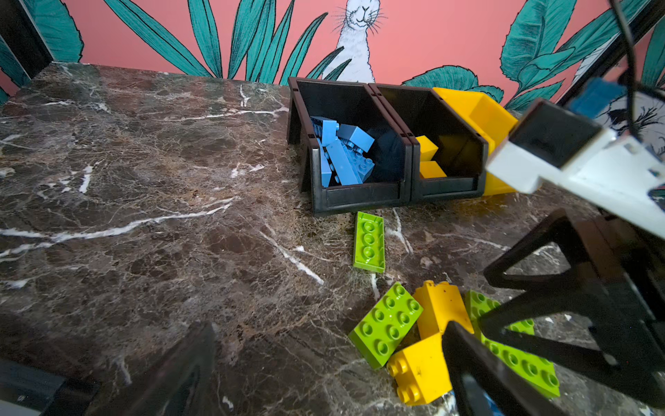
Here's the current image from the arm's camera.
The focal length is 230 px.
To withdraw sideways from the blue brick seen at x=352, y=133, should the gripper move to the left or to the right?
left
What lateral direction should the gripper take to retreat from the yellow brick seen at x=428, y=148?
left
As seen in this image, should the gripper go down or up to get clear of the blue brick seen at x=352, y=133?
down
